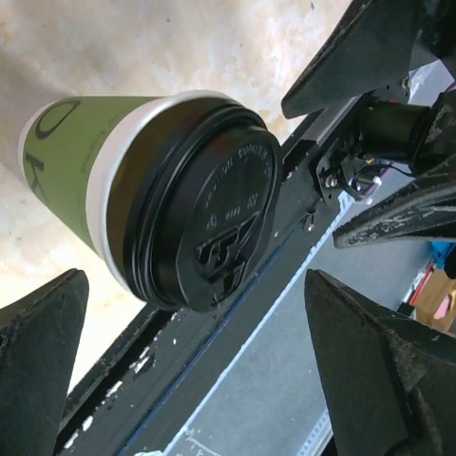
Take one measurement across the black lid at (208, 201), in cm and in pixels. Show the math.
Physical span ≈ 8.2 cm
Opposite edges: (166, 308), (246, 109)
Span in pixels = √((246 − 166)² + (308 − 109)²) = 214 px
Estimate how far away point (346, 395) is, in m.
0.107
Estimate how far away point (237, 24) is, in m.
0.300
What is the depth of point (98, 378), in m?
0.319
